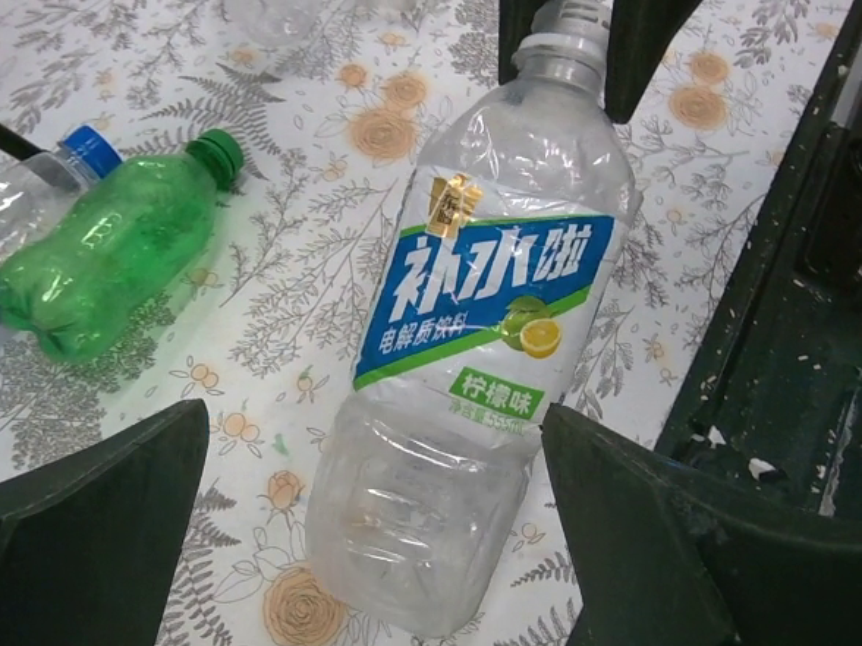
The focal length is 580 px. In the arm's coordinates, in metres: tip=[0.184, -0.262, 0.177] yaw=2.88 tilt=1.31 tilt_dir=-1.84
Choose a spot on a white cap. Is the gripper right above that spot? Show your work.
White cap: pixel (573, 27)
Where the gripper would land: (374, 438)
Error right in the image ≈ 0.055 m
Error up in the image ≈ 0.108 m
Image right, in the arm's axes = (cos(yaw), sin(yaw)) = (cos(2.88), sin(2.88)) = (-0.966, 0.259)
Image up, in the arm's axes = (-sin(yaw), cos(yaw)) = (-0.259, -0.966)
Move = error right · image right + error up · image up = 0.055 · (-0.966, 0.259) + 0.108 · (-0.259, -0.966) = (-0.081, -0.090) m
Target = tip + move = (0.184, -0.262) + (-0.081, -0.090) = (0.103, -0.352) m
Distance to move = √((-0.081)² + (-0.090)²) = 0.121 m
Lined up (within 0.02 m)? 0.121 ≥ 0.02, so no
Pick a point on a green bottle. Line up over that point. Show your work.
Green bottle: pixel (72, 287)
Where the gripper would land: (374, 438)
Error right in the image ≈ -0.141 m
Error up in the image ≈ 0.090 m
Image right, in the arm's axes = (cos(yaw), sin(yaw)) = (cos(2.88), sin(2.88)) = (-0.966, 0.259)
Image up, in the arm's axes = (-sin(yaw), cos(yaw)) = (-0.259, -0.966)
Move = error right · image right + error up · image up = -0.141 · (-0.966, 0.259) + 0.090 · (-0.259, -0.966) = (0.113, -0.123) m
Target = tip + move = (0.184, -0.262) + (0.113, -0.123) = (0.297, -0.385) m
Distance to move = √(0.113² + (-0.123)²) = 0.167 m
Lined up to begin with (within 0.02 m)? 0.167 ≥ 0.02, so no
